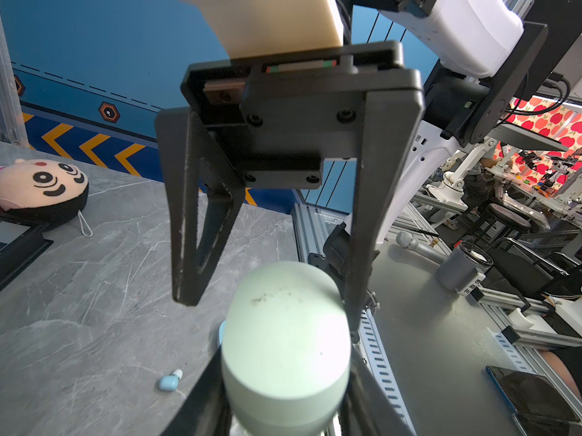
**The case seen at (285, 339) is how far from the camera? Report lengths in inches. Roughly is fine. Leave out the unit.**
3

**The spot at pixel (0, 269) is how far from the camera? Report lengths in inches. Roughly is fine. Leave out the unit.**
12

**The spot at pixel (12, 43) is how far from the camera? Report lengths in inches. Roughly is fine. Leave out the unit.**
19

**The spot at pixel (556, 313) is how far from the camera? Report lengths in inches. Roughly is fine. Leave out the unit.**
29

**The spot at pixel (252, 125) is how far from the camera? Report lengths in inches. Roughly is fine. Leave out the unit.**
4

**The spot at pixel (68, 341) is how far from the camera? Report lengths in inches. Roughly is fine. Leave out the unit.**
12

